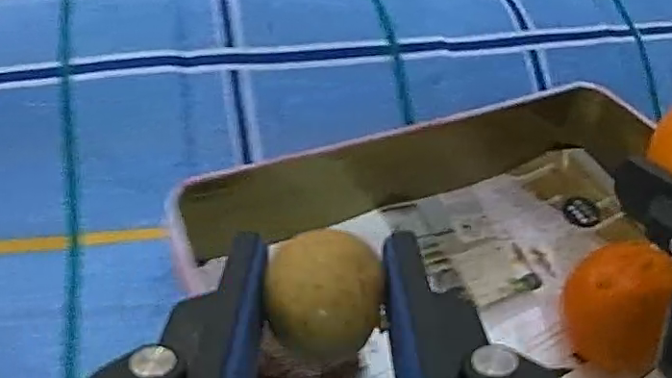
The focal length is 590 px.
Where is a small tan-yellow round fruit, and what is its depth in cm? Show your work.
Position in the image: (321, 276)
Edges: (264, 285), (379, 304)
Size in pixels = sqrt((379 - 264)^2 + (304 - 285)^2) = 117 px
Physical size ≈ 2.2 cm
Distance = focal length * physical size / size in pixels = 590 * 2.2 / 117 = 11.1 cm
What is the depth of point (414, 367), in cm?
8.0
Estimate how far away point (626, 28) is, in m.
0.313
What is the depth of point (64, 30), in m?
0.262
